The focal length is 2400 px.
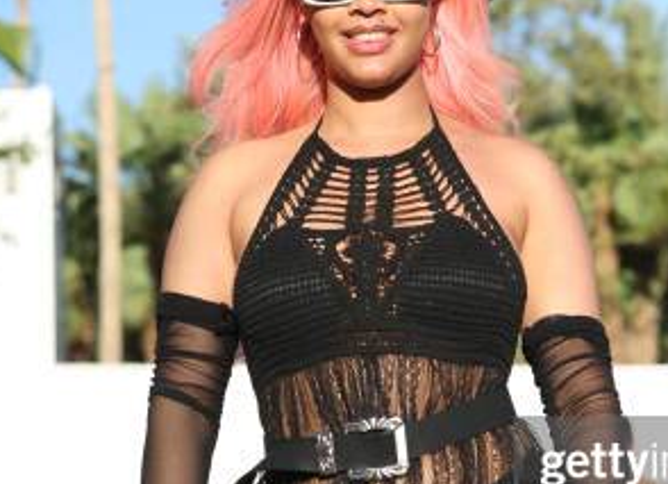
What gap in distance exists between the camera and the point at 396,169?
13.2 ft

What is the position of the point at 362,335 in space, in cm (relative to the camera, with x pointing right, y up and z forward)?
(5, -15, 384)

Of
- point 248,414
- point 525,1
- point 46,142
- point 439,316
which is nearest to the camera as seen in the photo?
point 439,316

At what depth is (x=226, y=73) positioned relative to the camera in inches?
175

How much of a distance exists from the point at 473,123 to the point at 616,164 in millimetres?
32713

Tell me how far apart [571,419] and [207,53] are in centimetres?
96

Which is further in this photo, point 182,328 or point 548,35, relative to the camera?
point 548,35

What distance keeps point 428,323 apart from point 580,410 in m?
0.29

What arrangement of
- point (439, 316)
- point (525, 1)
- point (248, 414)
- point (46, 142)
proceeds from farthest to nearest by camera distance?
point (525, 1) → point (46, 142) → point (248, 414) → point (439, 316)

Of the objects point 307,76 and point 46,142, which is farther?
point 46,142

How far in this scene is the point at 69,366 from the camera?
22.2 m

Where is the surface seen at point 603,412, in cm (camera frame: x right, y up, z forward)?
(44, -28, 387)

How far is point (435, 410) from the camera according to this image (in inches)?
151

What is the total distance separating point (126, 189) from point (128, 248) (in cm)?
100

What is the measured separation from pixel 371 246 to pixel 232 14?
62cm

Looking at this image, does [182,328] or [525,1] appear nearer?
[182,328]

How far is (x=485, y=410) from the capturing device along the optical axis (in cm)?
386

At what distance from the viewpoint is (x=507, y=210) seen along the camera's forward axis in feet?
13.0

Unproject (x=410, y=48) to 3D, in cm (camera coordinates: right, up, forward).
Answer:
(13, 33, 407)

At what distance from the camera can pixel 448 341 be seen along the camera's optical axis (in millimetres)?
3837

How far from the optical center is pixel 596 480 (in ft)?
12.4

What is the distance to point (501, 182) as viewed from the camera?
3990 mm

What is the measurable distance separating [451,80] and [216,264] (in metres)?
0.56
